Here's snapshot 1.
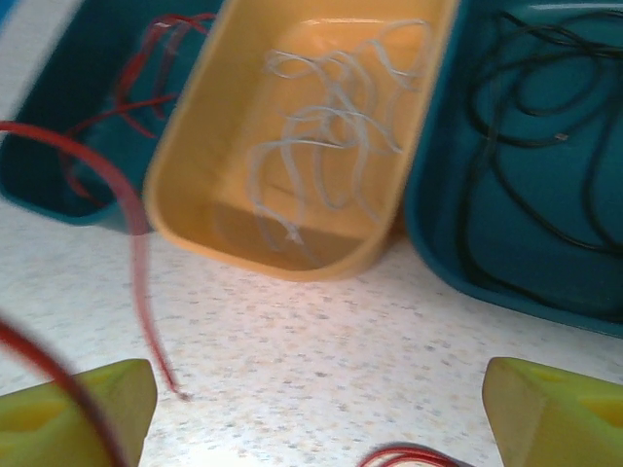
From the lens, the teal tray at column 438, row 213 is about 0.248 m away.
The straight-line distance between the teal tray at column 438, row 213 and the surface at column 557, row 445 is 0.193 m.
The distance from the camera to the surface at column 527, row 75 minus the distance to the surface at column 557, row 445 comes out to 0.191 m.
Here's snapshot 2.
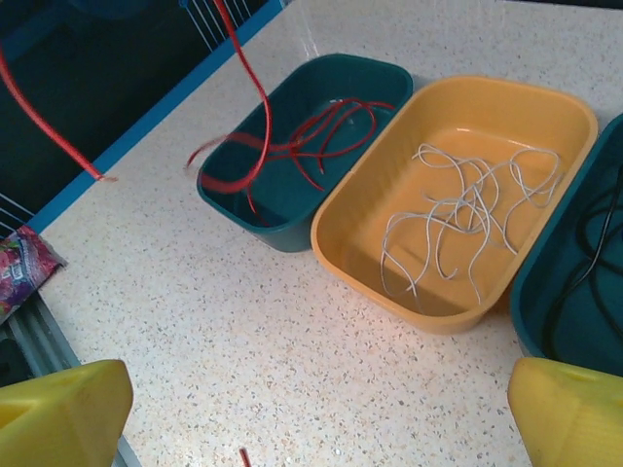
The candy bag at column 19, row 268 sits 0.490 m from the camera.
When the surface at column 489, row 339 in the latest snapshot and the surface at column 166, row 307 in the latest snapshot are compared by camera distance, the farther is the surface at column 166, row 307 in the latest snapshot.
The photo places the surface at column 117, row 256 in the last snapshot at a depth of 0.490 m.
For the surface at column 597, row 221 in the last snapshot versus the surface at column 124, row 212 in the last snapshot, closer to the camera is the surface at column 597, row 221 in the last snapshot.
